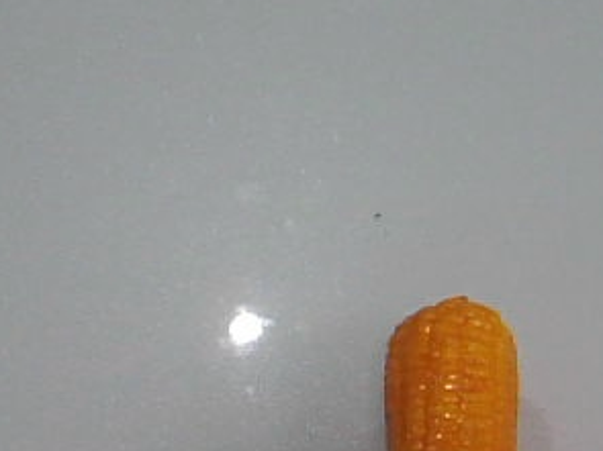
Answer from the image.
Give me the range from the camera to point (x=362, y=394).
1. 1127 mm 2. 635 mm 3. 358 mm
3
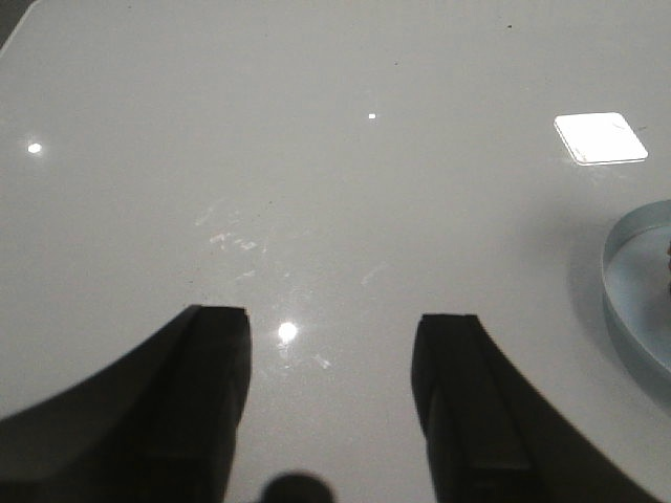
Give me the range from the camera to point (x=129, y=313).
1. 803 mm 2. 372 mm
2
